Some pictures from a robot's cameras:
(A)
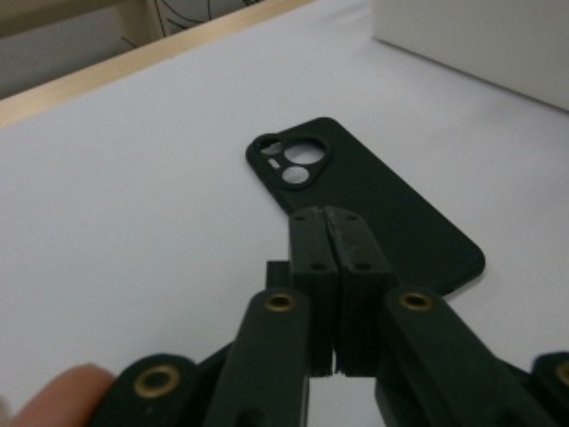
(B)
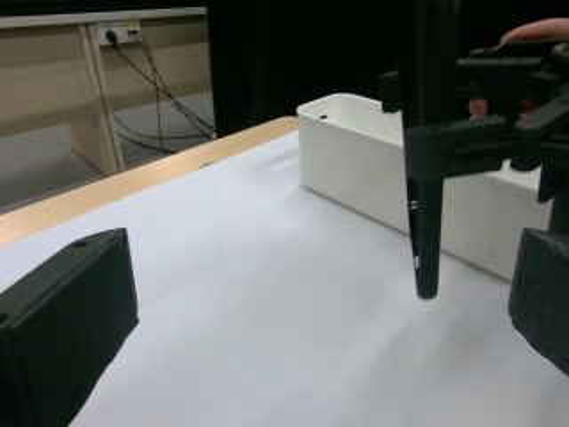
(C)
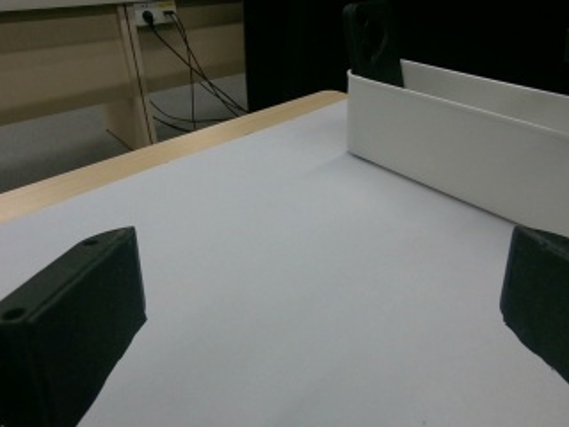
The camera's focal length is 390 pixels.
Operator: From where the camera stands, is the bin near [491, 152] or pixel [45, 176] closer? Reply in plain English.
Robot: Looking at the bin near [491, 152] and pixel [45, 176], what sits nearer the lens is the bin near [491, 152].
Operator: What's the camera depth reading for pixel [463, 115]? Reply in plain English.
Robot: The distance between the camera and pixel [463, 115] comes out to 0.333 m.
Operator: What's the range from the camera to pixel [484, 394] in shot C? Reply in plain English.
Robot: The z-distance from the camera to pixel [484, 394] in shot C is 0.220 m.
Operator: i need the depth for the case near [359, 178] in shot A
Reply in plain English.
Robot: The range from the camera to the case near [359, 178] in shot A is 0.255 m.
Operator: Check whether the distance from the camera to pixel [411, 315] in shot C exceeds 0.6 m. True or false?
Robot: false
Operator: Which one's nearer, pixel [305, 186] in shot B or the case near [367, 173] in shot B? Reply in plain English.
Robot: Of the two, pixel [305, 186] in shot B and the case near [367, 173] in shot B, the one nearest the camera is the case near [367, 173] in shot B.
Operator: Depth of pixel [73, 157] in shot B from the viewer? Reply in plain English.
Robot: The range from the camera to pixel [73, 157] in shot B is 2.046 m.
